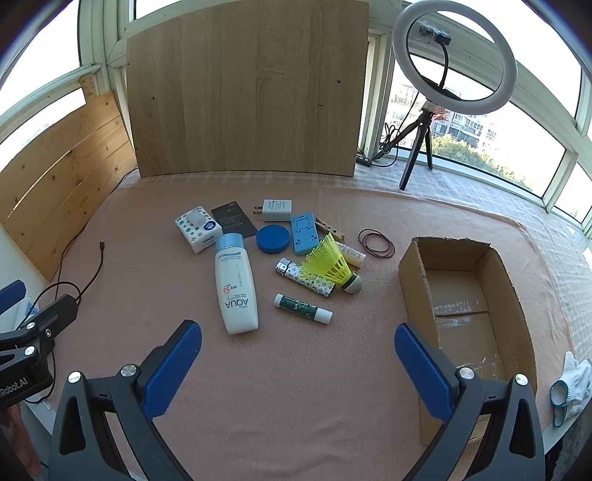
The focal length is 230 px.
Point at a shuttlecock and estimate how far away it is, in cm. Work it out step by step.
Location: (325, 261)
Edges: (313, 249), (357, 292)
Span in pixels = sqrt((357 - 313)^2 + (292 - 249)^2) = 62 px
True span: about 7.9 cm
Depth = focal length * true span / span in pixels = 230 * 7.9 / 62 = 29.3 cm
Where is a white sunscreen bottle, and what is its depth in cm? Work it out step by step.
Location: (235, 286)
Edges: (216, 286), (253, 279)
Span in pixels = sqrt((253 - 216)^2 + (286 - 279)^2) = 38 px
True span: about 4.7 cm
Depth = focal length * true span / span in pixels = 230 * 4.7 / 38 = 28.4 cm
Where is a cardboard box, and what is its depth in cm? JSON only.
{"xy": [461, 299], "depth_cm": 27.4}
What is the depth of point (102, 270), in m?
0.301
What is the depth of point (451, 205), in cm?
42.5
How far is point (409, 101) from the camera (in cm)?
42.7
